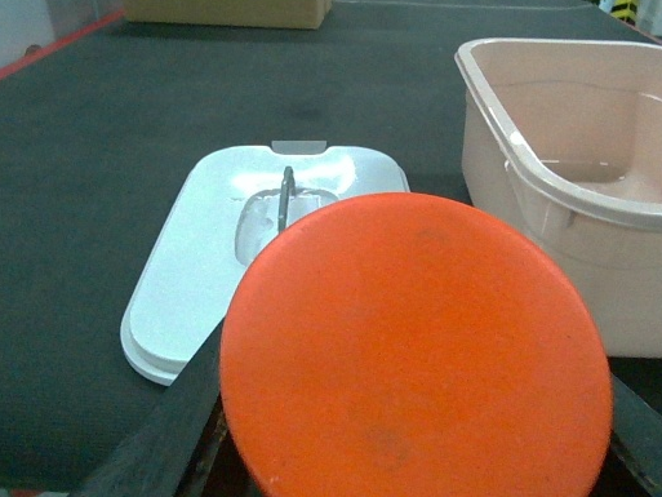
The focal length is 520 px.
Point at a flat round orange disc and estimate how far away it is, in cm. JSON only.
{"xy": [414, 349], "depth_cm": 6.1}
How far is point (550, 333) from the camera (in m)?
0.063
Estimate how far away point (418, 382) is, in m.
0.060
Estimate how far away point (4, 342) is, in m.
0.378
